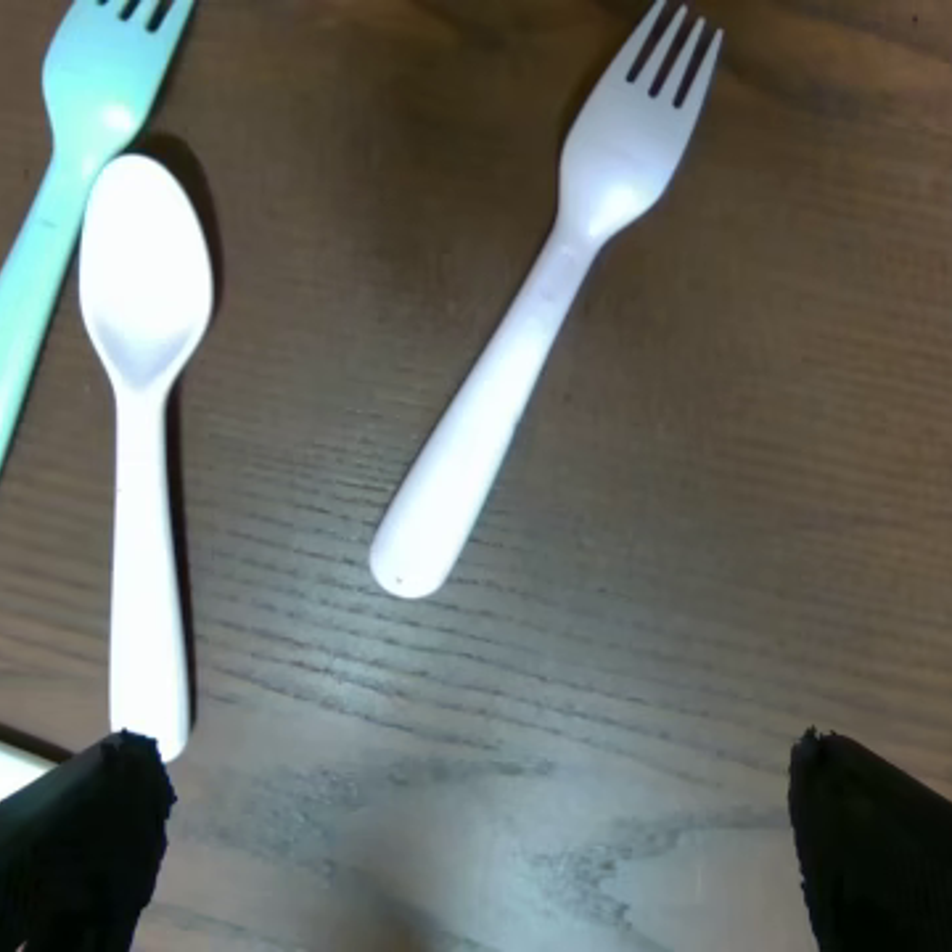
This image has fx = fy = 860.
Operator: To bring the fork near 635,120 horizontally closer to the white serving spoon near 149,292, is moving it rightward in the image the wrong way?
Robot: yes
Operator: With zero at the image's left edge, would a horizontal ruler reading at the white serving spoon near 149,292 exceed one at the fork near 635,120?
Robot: no
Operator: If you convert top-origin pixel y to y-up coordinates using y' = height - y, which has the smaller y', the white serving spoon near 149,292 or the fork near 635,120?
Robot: the white serving spoon
